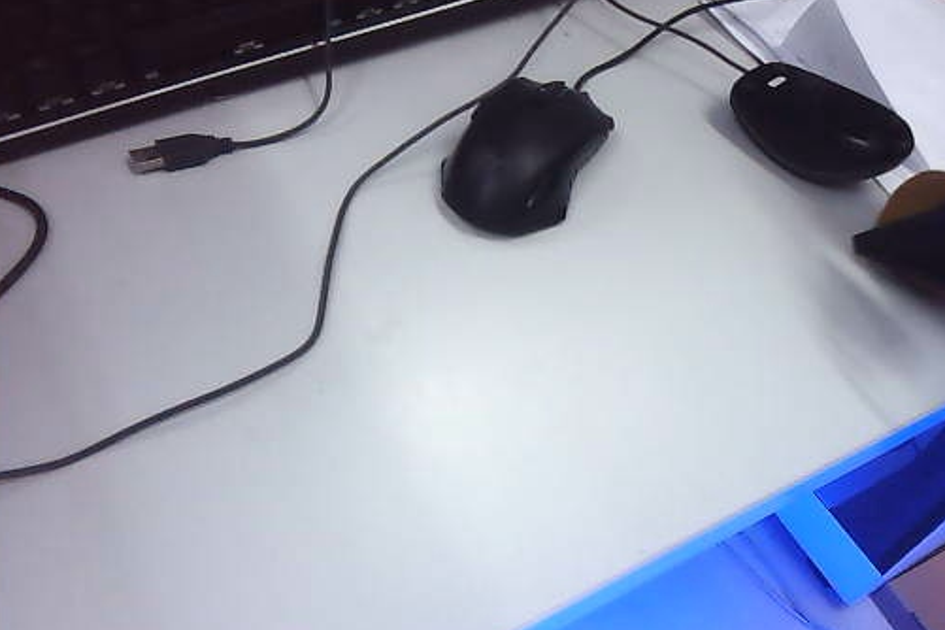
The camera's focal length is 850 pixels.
The kiwi is fixed in place; which horizontal direction should the USB plug be shifted to reach it?
right

Considering the gripper fingers open to 10 centimetres, is the upside-down mouse too wide to fit between them? True or false?
false

Pretend the robot grabs the upside-down mouse and brings it to the USB plug. Does the gripper carry it left or right in the frame?
left

